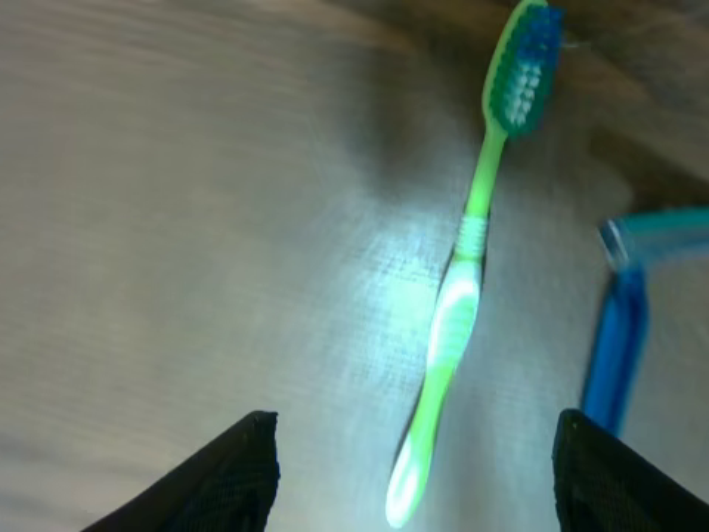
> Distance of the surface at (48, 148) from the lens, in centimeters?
The camera is 16.2 cm from the surface at (48, 148).
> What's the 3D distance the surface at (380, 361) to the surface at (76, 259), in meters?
It comes to 0.112 m.
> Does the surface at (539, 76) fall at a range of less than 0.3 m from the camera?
Yep
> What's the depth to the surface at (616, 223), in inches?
Maybe 5.0 in.
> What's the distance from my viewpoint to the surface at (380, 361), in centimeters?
16.4 cm.
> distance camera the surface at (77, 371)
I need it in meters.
The depth is 0.201 m.
